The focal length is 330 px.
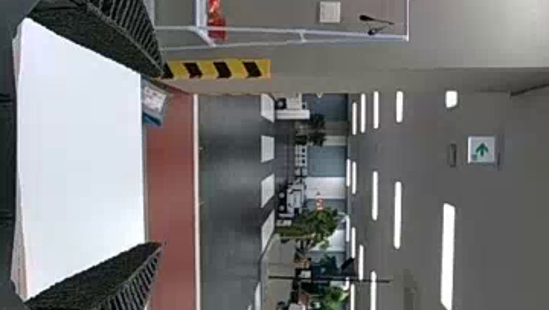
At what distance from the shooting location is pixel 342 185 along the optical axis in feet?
34.88

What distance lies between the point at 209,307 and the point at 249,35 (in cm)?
283.9

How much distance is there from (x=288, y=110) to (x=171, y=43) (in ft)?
23.37

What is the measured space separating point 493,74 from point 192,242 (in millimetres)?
2676

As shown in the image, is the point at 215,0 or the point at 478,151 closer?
the point at 215,0

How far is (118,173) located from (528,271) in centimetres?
297.2

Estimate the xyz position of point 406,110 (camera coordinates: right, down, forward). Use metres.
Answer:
(2.365, -0.793, 5.792)

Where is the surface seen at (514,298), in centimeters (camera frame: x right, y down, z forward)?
(193.5, 115.7, 251.6)

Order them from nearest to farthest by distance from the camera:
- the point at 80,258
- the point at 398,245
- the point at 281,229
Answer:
the point at 80,258 < the point at 398,245 < the point at 281,229

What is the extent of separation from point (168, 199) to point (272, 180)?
577.8cm

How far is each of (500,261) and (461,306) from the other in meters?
1.02

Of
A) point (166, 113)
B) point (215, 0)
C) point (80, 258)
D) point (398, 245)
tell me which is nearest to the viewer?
point (80, 258)

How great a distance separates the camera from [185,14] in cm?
208.5

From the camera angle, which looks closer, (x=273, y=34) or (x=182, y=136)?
(x=273, y=34)

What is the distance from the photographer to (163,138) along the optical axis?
244.7 centimetres

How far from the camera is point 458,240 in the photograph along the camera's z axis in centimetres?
357.8

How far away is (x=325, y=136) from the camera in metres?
10.59

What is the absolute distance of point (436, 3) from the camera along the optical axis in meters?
1.89

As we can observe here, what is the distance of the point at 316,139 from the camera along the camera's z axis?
34.818ft

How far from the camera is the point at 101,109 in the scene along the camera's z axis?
1.428ft

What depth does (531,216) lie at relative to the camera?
2.33 metres

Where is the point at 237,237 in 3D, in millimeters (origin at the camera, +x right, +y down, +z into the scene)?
(-525, 1174, 4728)
